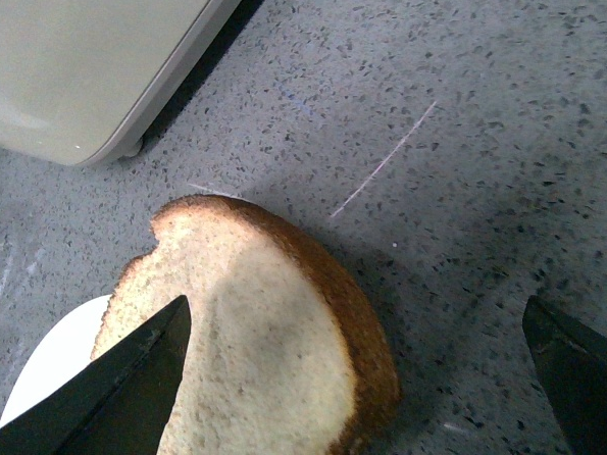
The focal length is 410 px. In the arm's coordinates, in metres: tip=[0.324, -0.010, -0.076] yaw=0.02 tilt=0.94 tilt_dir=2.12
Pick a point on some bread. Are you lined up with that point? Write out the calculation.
Bread: at (289, 367)
Going straight down, the gripper lands at: (347, 306)
Gap right in the image ~ -0.010 m
Gap up in the image ~ -0.014 m
Image right, in the arm's axes = (cos(yaw), sin(yaw)) = (cos(0.02), sin(0.02)) = (1.000, 0.020)
Image up, in the arm's axes = (-sin(yaw), cos(yaw)) = (-0.020, 1.000)
Move = gap right * image right + gap up * image up = -0.010 * (1.000, 0.020) + (-0.014) * (-0.020, 1.000) = (-0.010, -0.014) m
New position = tip + move = (0.324, -0.010) + (-0.010, -0.014) = (0.314, -0.024) m
Distance to move = sqrt((-0.010)**2 + (-0.014)**2) = 0.017 m
Lined up (within 0.02 m)? 0.017 < 0.02, so yes
